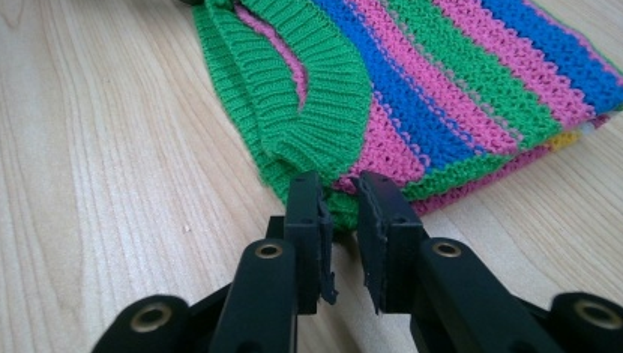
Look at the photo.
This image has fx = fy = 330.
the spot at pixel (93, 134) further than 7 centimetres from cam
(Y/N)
Y

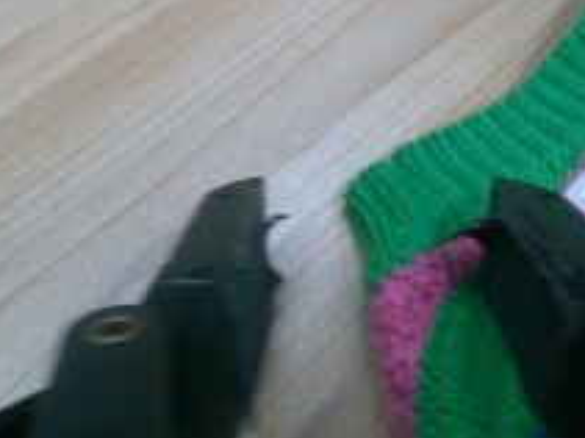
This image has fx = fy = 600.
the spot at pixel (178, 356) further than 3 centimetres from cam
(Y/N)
Y

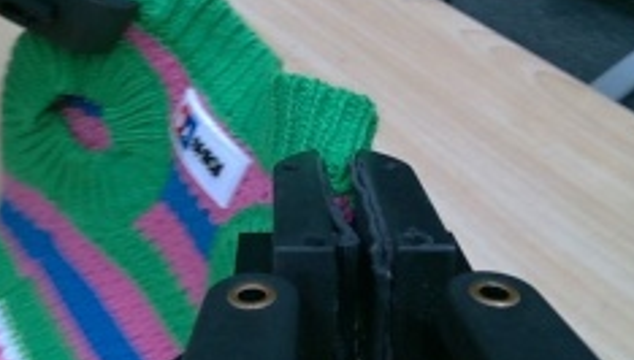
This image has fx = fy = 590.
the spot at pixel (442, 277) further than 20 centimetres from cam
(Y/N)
N

